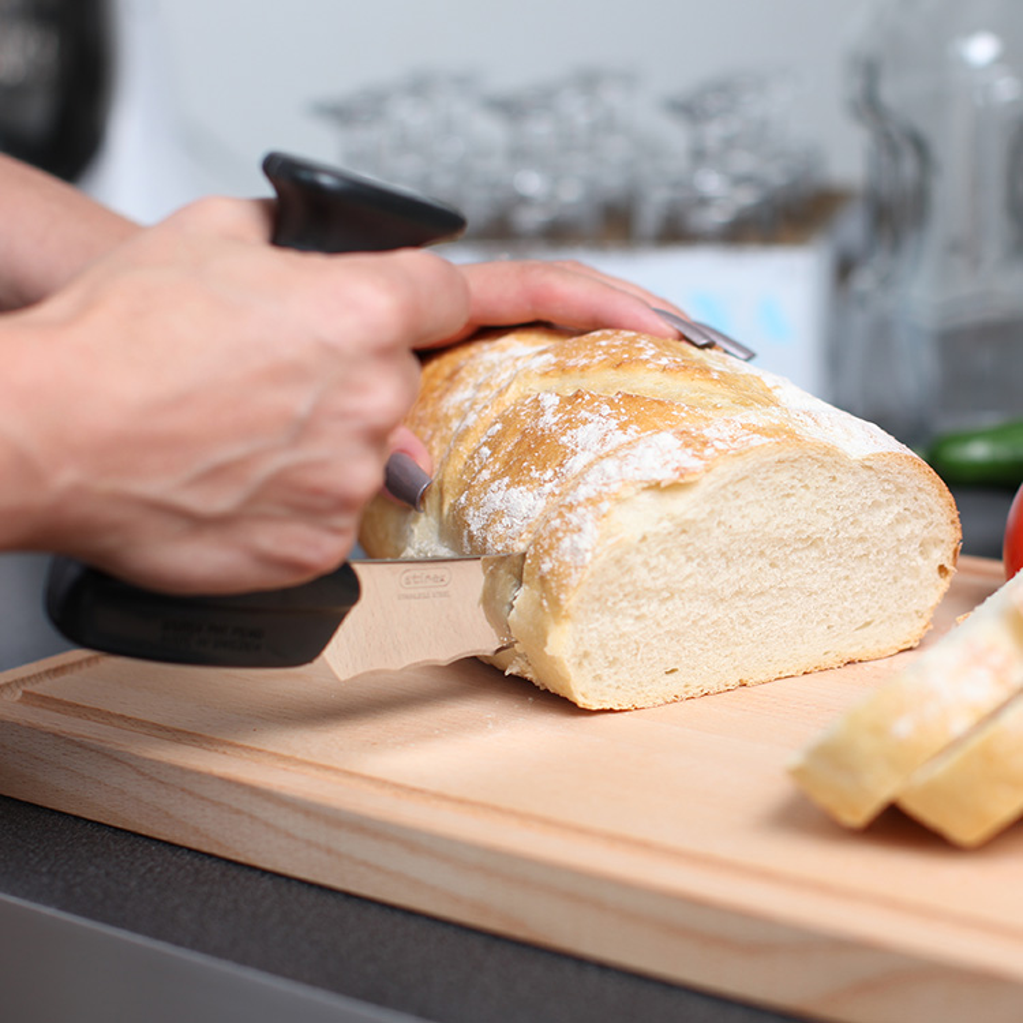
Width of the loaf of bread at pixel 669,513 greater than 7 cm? yes
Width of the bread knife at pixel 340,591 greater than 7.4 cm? yes
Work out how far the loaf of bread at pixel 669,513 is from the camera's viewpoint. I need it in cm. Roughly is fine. approx. 51 cm
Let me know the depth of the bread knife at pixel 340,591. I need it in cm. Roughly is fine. approx. 48 cm
